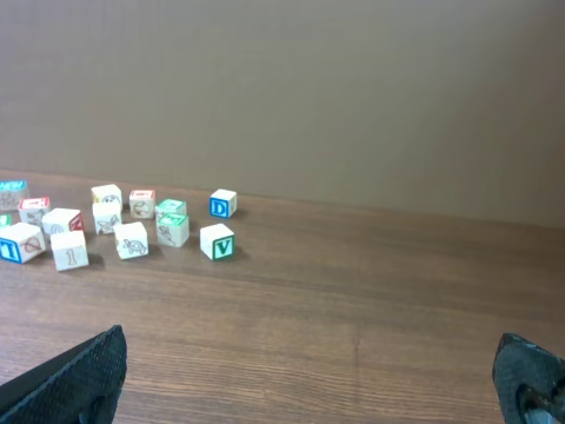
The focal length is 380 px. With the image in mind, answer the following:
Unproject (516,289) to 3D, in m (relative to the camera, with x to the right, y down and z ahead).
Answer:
(0.287, 0.095, 0.447)

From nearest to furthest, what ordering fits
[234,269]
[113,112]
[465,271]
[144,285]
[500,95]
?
[144,285] → [234,269] → [465,271] → [500,95] → [113,112]

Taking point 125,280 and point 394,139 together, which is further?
point 394,139

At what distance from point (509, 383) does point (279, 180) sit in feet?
1.81

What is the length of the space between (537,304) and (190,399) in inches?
15.32

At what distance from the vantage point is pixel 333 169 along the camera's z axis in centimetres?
60.7

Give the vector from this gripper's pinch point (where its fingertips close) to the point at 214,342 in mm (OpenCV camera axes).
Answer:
(-66, 80, 246)

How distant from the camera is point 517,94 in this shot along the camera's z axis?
534mm

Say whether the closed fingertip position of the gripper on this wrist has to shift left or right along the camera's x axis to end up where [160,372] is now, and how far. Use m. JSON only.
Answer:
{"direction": "left", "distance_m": 0.102}

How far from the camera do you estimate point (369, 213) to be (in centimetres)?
60.6

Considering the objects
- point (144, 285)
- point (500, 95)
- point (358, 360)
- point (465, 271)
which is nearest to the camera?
point (358, 360)

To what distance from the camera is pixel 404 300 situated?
41.0 centimetres

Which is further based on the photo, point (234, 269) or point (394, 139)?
point (394, 139)

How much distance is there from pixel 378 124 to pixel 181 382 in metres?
0.44

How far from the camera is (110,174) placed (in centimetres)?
64.5

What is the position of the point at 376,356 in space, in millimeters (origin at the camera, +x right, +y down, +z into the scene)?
(84, 129, 337)

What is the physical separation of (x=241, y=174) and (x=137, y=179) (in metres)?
0.17

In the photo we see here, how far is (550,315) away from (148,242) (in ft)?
1.56

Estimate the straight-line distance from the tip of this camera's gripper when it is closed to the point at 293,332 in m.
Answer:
0.27

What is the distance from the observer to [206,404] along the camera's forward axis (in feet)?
0.94

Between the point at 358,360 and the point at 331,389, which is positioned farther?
the point at 358,360

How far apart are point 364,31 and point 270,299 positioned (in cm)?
38.2

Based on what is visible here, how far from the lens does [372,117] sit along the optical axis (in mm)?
567

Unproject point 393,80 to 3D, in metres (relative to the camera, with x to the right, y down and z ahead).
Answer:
(0.162, -0.190, 0.541)

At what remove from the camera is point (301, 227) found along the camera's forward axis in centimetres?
54.6

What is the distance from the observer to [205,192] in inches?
24.81

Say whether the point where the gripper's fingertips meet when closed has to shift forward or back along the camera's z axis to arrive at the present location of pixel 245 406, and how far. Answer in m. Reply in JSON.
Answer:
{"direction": "forward", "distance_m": 0.190}
